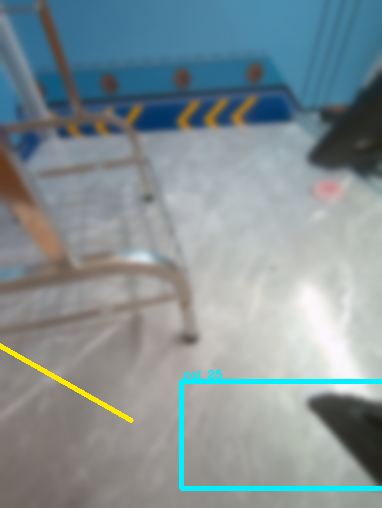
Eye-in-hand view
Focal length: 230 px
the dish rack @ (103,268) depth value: 14.8cm.
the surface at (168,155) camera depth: 62.2cm.
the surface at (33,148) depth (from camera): 72.3cm.
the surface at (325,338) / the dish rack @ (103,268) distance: 24.2cm.
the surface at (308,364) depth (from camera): 23.8cm.
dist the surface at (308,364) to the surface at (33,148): 85.0cm.
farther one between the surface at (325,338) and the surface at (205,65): The surface at (205,65).
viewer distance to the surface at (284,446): 18.8cm.
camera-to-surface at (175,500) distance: 16.5cm.
